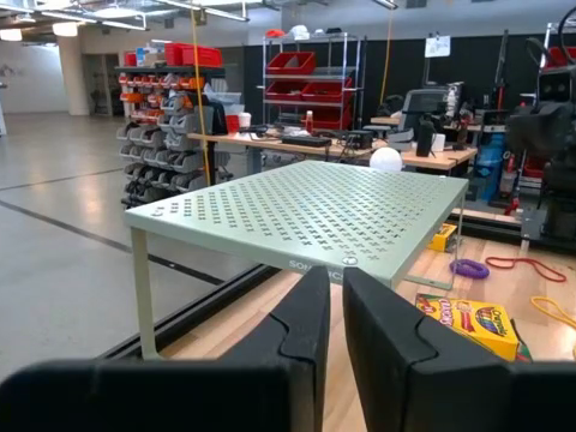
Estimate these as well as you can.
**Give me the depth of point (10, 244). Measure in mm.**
2912 mm

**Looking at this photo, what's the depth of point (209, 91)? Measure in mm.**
2887 mm

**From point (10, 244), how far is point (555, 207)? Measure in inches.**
133.3 in

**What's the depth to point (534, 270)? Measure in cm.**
57.9 cm

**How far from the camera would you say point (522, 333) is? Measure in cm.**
42.5 cm

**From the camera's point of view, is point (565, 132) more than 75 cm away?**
No

